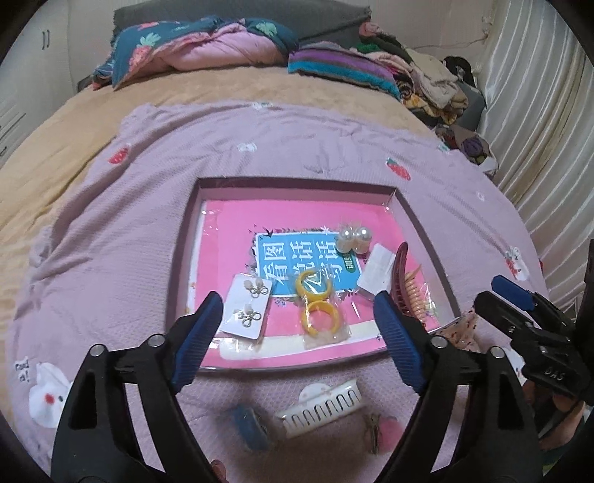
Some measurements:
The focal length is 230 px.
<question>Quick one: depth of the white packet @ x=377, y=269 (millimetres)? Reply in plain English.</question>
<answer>From where the picture was taken, the white packet @ x=377, y=269 is about 251 mm away.</answer>
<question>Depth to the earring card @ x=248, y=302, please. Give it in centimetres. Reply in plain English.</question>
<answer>The camera sees the earring card @ x=248, y=302 at a depth of 20.5 cm.</answer>
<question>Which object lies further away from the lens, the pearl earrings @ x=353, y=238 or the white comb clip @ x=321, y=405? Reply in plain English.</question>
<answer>Of the pearl earrings @ x=353, y=238 and the white comb clip @ x=321, y=405, the one farther from the camera is the pearl earrings.</answer>
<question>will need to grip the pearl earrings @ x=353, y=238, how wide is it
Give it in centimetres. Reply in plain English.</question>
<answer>The pearl earrings @ x=353, y=238 measures 3.0 cm across.</answer>
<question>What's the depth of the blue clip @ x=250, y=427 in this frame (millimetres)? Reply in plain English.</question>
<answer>The blue clip @ x=250, y=427 lies at roughly 127 mm from the camera.</answer>
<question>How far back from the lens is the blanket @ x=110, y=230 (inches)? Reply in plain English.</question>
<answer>The blanket @ x=110, y=230 has a depth from the camera of 9.1 in.</answer>
